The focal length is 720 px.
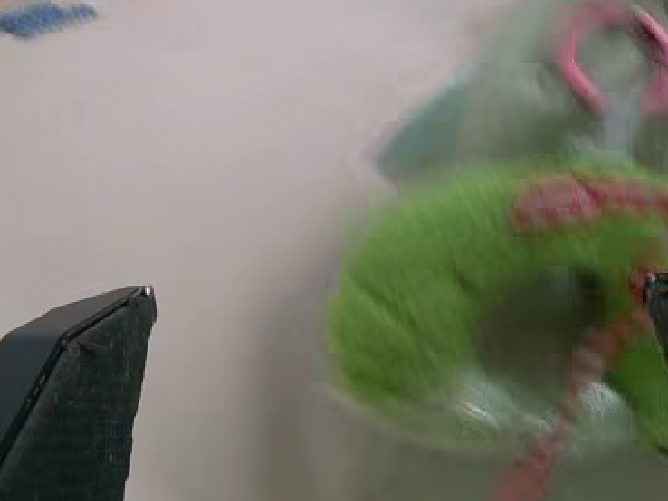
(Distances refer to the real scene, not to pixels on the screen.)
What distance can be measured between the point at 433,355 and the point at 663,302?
4.0 cm

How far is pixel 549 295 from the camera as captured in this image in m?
0.12

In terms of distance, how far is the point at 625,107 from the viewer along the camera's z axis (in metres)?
0.14

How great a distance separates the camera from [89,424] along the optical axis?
7.9cm

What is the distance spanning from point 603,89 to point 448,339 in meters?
0.06

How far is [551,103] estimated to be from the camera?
5.31 inches

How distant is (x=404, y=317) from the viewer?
0.409 feet

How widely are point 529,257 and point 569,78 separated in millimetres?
40

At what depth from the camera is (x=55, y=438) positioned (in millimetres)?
70

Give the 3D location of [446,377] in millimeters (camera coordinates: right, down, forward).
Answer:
(20, 22, 126)

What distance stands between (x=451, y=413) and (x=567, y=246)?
0.117 feet

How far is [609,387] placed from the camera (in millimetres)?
126

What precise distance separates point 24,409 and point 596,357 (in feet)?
0.31

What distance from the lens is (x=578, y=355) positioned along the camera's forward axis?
12.6 cm

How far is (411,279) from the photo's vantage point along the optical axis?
0.12m

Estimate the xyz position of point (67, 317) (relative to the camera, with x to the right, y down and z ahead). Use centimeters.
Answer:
(-3.2, 0.8, 8.7)

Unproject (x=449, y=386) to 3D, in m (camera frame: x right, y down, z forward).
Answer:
(0.020, 0.024, 0.126)
